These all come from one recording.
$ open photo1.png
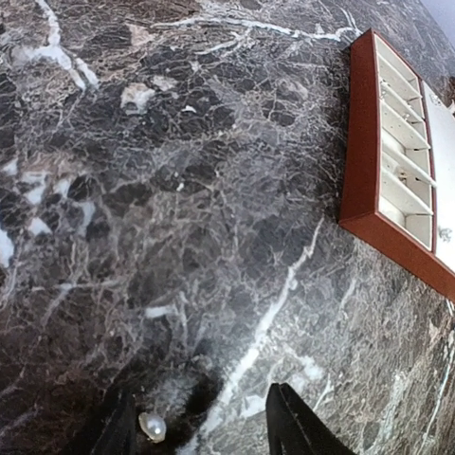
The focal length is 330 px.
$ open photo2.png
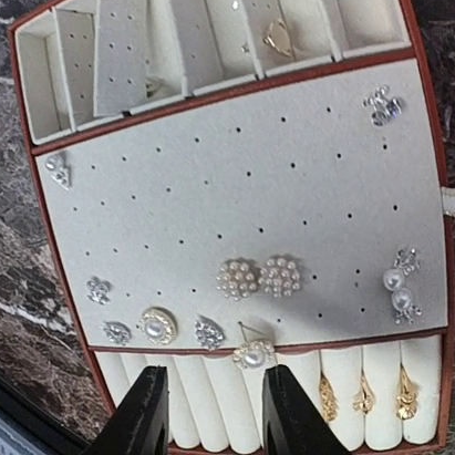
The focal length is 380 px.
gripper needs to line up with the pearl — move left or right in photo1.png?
left

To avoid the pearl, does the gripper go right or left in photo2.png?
left

